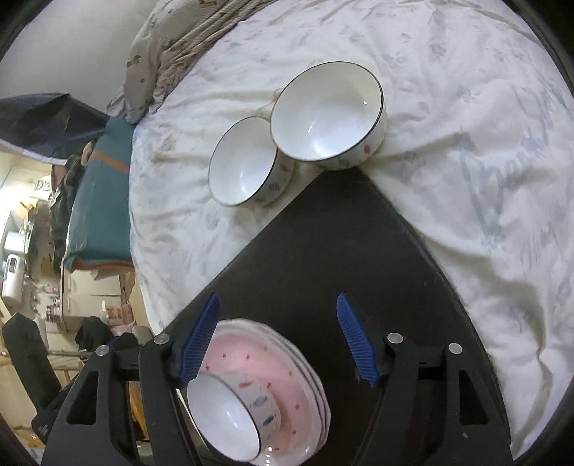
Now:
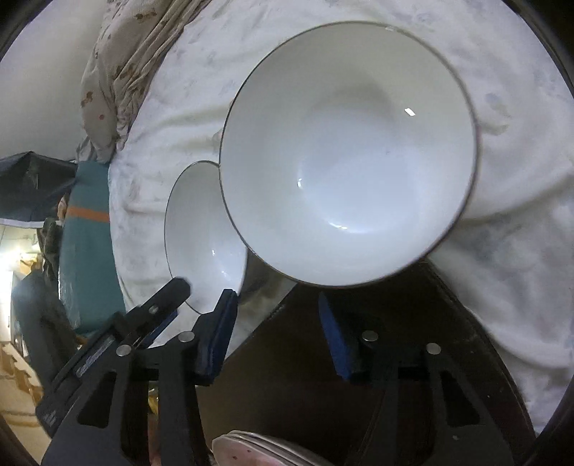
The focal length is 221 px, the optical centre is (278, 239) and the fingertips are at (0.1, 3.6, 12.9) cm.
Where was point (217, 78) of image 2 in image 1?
[267, 73]
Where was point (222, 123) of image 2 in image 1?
[267, 102]
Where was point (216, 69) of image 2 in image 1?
[267, 66]
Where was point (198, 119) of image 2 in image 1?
[246, 97]
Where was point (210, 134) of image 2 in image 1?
[255, 108]
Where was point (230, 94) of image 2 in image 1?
[275, 85]
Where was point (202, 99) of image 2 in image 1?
[252, 84]
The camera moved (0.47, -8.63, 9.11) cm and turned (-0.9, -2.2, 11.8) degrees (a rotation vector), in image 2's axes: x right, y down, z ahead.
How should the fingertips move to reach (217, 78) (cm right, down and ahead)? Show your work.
Match in image 1: (267, 73)
Lens distortion: significant, but it mostly cancels in the depth
With the camera's turn undone = (267, 73) rotated by (0.9, 2.2, -11.8) degrees = (241, 73)
Parallax in x = 241 - 217 = 24 px
Pixels from centre = 241 - 278 = -37 px
Depth = (focal length * move right - pixels from centre * move ahead) / parallax = (221 * 0.47 - (-37) * 9.11) / 24 = (103.87 - (-337.07)) / 24 = 440.94 / 24 = 18.4 cm
Right of the camera ≈ -6.5 cm
Down from the camera ≈ -17.2 cm
Offset = (right, down, depth) - fingertips = (-6.5, -17.2, 18.4) - (0.1, 3.6, 12.9) = (-6.6, -20.8, 5.5) cm
Would the fingertips close on that exact spot? no
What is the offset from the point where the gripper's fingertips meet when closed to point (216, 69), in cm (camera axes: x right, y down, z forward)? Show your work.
Match in image 1: (267, 66)
Lens distortion: significant, but it mostly cancels in the depth
With the camera's turn undone = (267, 66) rotated by (0.9, 2.2, -11.8) degrees = (240, 66)
Parallax in x = 240 - 216 = 24 px
Pixels from centre = 240 - 278 = -38 px
Depth = (focal length * move right - pixels from centre * move ahead) / parallax = (221 * 0.47 - (-38) * 9.11) / 24 = (103.87 - (-346.18)) / 24 = 450.05 / 24 = 18.8 cm
Right of the camera ≈ -7.0 cm
Down from the camera ≈ -19.2 cm
Offset = (right, down, depth) - fingertips = (-7.0, -19.2, 18.8) - (0.1, 3.6, 12.9) = (-7.1, -22.8, 5.9) cm
Would the fingertips close on that exact spot? no
